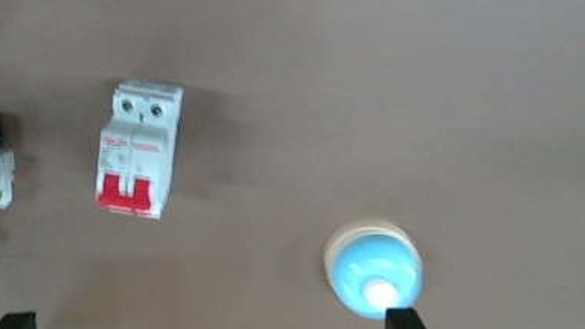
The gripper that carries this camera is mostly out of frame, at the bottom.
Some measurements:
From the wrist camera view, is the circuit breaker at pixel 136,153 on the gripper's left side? yes
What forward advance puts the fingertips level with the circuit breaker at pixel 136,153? Roughly 17.7 centimeters.
